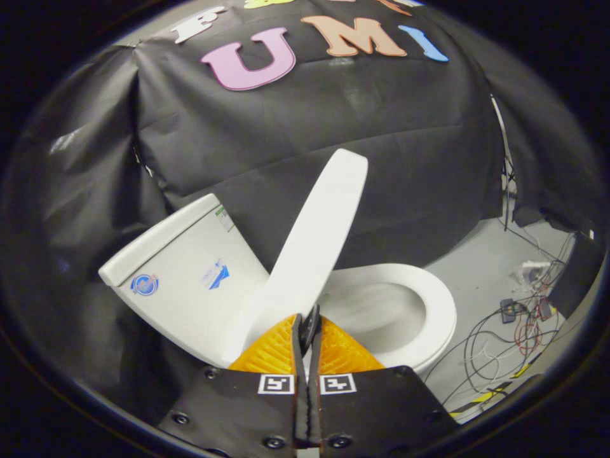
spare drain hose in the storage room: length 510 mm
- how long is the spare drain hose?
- 510 mm
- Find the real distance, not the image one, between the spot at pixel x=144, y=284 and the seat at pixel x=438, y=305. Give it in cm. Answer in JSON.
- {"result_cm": 50.8}
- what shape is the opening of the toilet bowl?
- roughly oval
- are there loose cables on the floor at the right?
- yes, a tangle of them
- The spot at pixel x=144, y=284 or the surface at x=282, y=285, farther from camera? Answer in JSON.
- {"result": "spot at pixel x=144, y=284"}
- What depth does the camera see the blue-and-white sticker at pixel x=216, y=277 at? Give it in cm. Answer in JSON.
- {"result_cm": 40.3}
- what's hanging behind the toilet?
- A black sheet is hung up as a backdrop, with colorful letters on it.
